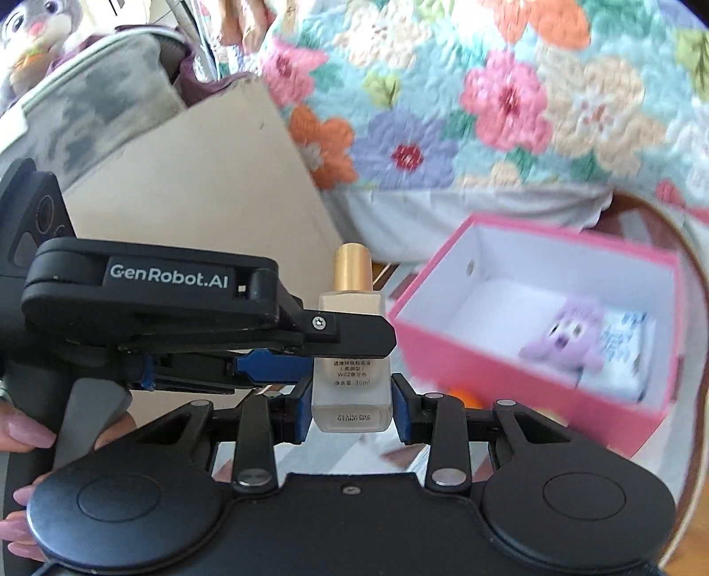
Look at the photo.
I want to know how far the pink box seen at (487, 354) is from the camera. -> roughly 255 mm
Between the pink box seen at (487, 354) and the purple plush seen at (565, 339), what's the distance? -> roughly 132 mm
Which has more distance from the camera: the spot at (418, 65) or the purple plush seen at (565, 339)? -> the spot at (418, 65)
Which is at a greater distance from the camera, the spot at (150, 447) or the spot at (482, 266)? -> the spot at (482, 266)
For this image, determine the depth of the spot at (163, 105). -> roughly 320 mm
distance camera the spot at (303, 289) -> roughly 512 mm
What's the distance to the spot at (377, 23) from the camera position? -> roughly 362 mm
